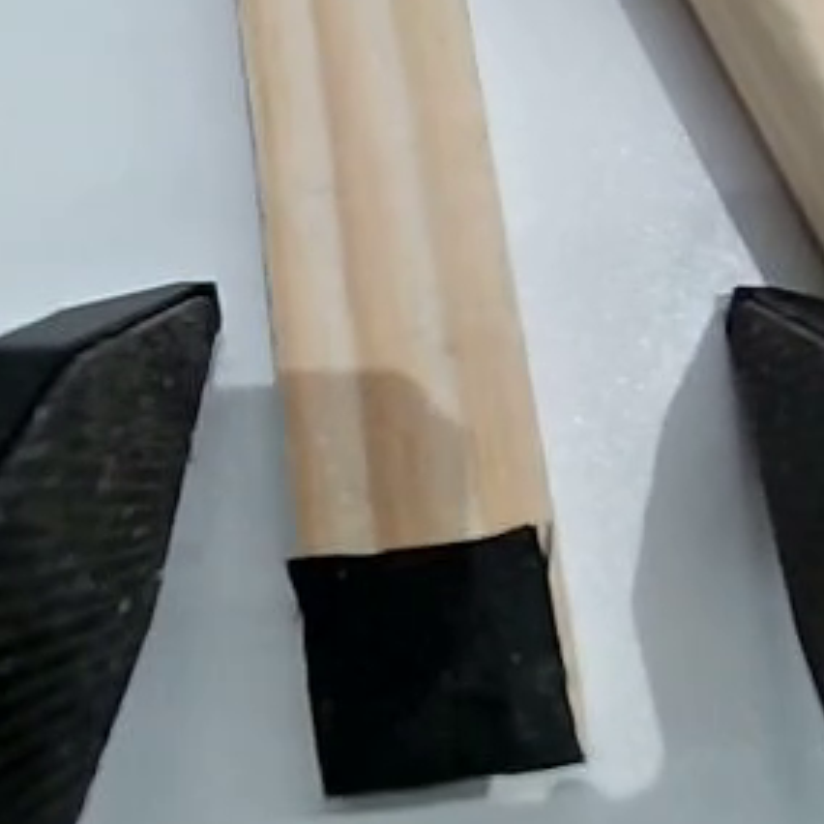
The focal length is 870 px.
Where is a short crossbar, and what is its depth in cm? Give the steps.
Pixel: (378, 152)
Opposite edges: (260, 197), (493, 162)
Span in the image = √((493 − 260)² + (197 − 162)²) = 236 px
Actual span ≈ 2.6 cm
Depth = focal length × actual span ÷ span in the image = 870 × 2.6 ÷ 236 = 9.6 cm
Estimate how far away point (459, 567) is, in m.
0.085
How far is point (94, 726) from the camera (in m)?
0.071
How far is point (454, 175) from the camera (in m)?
0.094
